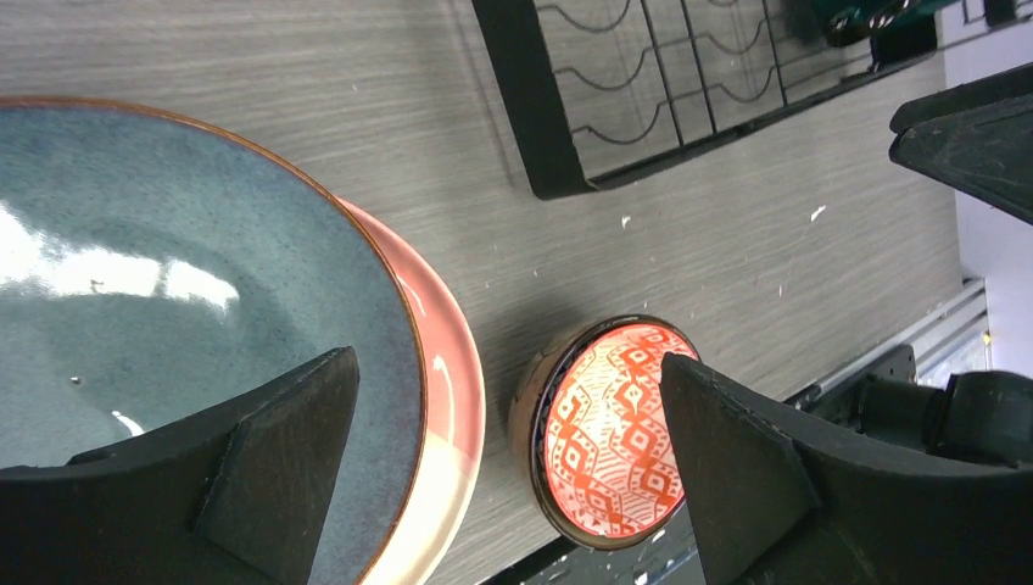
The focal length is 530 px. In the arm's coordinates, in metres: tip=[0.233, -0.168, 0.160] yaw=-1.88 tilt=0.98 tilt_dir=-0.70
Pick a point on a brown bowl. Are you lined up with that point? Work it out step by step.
Brown bowl: pixel (590, 439)
Spot straight below the gripper: (418, 339)
Offset right in the picture: about 0.134 m
Offset up in the picture: about -0.072 m
Picture right, in the arm's axes = (cos(yaw), sin(yaw)) = (cos(-1.88), sin(-1.88)) = (-0.304, -0.953)
Picture up, in the arm's axes = (-sin(yaw), cos(yaw)) = (0.953, -0.304)
Move = offset right * picture right + offset up * picture up = 0.134 * (-0.304, -0.953) + (-0.072) * (0.953, -0.304) = (-0.109, -0.106) m
Goal = tip + move = (0.233, -0.168) + (-0.109, -0.106) = (0.124, -0.274) m
Length of the move = sqrt((-0.109)^2 + (-0.106)^2) = 0.152 m
Lined up (within 0.02 m)? 0.152 >= 0.02, so no
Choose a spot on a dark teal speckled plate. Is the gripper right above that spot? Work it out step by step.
Dark teal speckled plate: pixel (195, 271)
Spot straight below the gripper: (418, 339)
Offset right in the picture: about -0.078 m
Offset up in the picture: about 0.027 m
Picture right, in the arm's axes = (cos(yaw), sin(yaw)) = (cos(-1.88), sin(-1.88)) = (-0.304, -0.953)
Picture up, in the arm's axes = (-sin(yaw), cos(yaw)) = (0.953, -0.304)
Move = offset right * picture right + offset up * picture up = -0.078 * (-0.304, -0.953) + 0.027 * (0.953, -0.304) = (0.049, 0.066) m
Goal = tip + move = (0.233, -0.168) + (0.049, 0.066) = (0.282, -0.102) m
Length of the move = sqrt(0.049^2 + 0.066^2) = 0.082 m
Lined up (within 0.02 m)? 0.082 >= 0.02, so no
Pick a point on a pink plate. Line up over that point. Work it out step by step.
Pink plate: pixel (453, 441)
Spot straight below the gripper: (418, 339)
Offset right in the picture: about 0.027 m
Offset up in the picture: about -0.050 m
Picture right, in the arm's axes = (cos(yaw), sin(yaw)) = (cos(-1.88), sin(-1.88)) = (-0.304, -0.953)
Picture up, in the arm's axes = (-sin(yaw), cos(yaw)) = (0.953, -0.304)
Move = offset right * picture right + offset up * picture up = 0.027 * (-0.304, -0.953) + (-0.050) * (0.953, -0.304) = (-0.056, -0.011) m
Goal = tip + move = (0.233, -0.168) + (-0.056, -0.011) = (0.177, -0.179) m
Length of the move = sqrt((-0.056)^2 + (-0.011)^2) = 0.057 m
Lined up before the move (within 0.02 m)? 0.057 >= 0.02, so no
